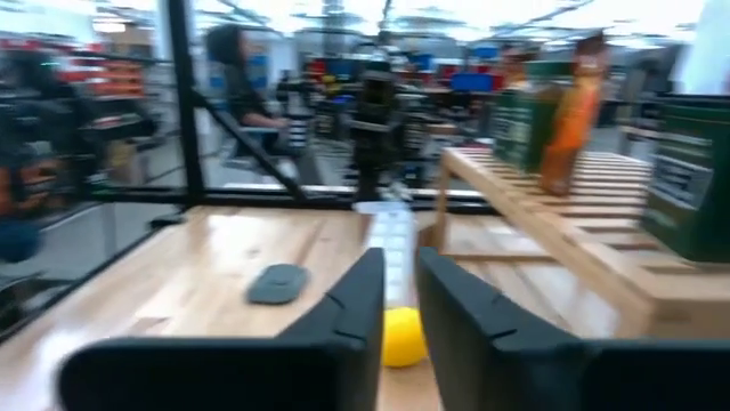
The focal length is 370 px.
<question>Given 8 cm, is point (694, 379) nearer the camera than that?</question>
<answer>Yes.</answer>
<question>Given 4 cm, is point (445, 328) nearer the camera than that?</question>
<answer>No.</answer>
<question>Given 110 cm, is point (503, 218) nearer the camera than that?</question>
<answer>Yes.</answer>
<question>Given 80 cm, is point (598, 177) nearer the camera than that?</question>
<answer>Yes.</answer>
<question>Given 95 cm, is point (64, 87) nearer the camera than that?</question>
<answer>Yes.</answer>
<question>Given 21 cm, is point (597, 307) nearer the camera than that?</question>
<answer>No.</answer>
